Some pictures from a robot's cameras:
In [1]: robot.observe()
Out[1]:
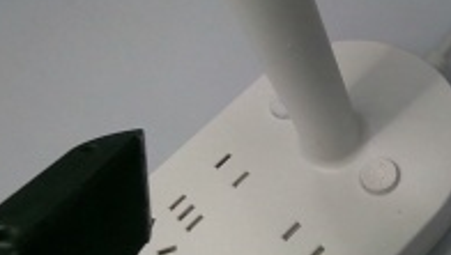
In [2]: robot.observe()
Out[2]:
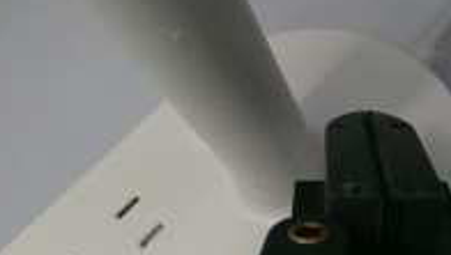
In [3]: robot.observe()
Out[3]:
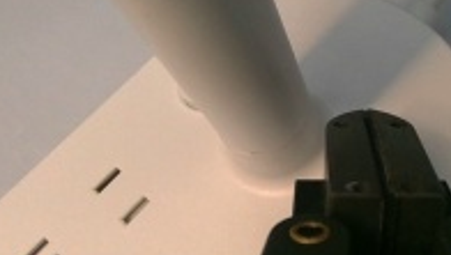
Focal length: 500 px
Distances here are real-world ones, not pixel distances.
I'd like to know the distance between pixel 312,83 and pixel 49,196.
around 7.5 cm
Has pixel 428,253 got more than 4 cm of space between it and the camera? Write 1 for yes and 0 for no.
1
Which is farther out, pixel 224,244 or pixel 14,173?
pixel 14,173
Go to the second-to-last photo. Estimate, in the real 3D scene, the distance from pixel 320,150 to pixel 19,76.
around 18.1 cm
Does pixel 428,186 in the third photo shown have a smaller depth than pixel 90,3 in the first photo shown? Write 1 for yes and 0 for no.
1
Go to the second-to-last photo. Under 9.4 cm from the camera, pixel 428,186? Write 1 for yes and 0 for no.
1
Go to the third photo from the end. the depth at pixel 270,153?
around 20.0 cm
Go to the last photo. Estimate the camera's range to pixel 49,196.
around 14.2 cm
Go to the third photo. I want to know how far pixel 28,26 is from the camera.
around 22.4 cm
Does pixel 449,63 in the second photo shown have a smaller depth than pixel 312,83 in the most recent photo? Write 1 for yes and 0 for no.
0
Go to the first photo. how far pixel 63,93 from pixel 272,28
around 21.5 cm
